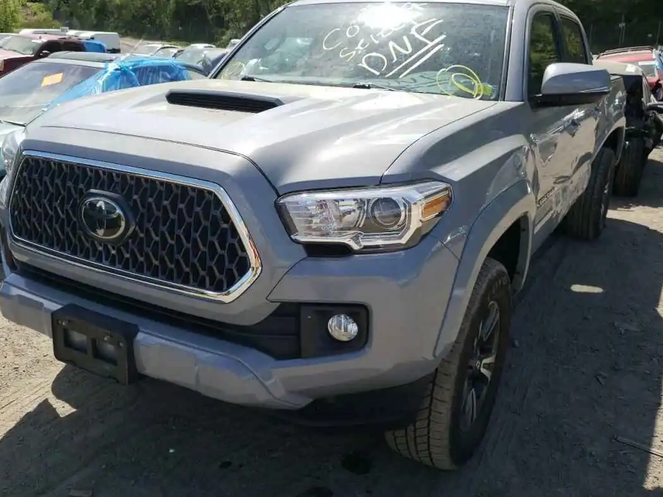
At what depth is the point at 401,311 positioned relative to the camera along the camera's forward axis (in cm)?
218

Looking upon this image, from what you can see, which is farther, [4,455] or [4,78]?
[4,78]

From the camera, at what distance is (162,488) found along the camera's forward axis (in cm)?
274

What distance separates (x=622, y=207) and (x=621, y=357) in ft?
13.1

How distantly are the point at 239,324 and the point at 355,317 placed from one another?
15.1 inches

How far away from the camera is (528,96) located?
3345 millimetres

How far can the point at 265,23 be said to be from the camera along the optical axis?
4135 millimetres

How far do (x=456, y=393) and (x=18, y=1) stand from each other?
58.5 metres

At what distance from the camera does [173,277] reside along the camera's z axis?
2314mm

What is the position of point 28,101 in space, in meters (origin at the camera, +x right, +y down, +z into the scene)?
(-2.54, -1.23, 5.73)

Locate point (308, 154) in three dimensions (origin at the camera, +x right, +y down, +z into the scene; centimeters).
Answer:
(-8, -31, 232)

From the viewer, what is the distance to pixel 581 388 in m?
3.67

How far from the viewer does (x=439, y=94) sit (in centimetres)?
326

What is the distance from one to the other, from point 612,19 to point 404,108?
45606 millimetres

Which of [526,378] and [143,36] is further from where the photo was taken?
[143,36]

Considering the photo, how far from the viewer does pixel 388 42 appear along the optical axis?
3552 millimetres

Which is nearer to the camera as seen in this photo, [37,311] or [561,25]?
[37,311]

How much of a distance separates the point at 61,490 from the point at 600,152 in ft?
15.7

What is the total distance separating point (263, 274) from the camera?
2.16 m

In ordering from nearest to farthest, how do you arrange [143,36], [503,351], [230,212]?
[230,212]
[503,351]
[143,36]

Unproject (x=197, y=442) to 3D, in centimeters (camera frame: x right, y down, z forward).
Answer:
(-59, 86, 305)

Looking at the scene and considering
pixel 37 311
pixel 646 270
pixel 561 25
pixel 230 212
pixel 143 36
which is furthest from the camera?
pixel 143 36

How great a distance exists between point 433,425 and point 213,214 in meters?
1.16
